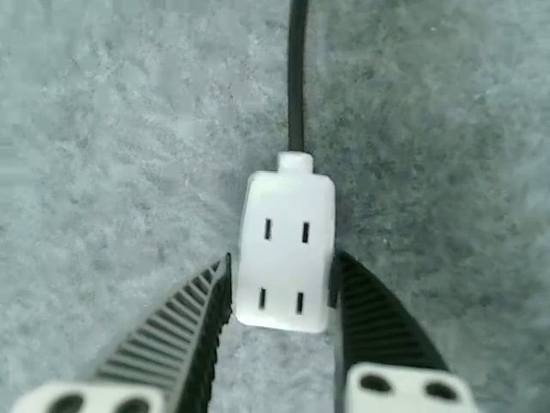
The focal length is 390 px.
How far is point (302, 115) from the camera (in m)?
0.138
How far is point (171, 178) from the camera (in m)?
0.147
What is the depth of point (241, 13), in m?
0.140
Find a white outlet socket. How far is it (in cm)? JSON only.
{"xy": [285, 255], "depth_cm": 12.0}
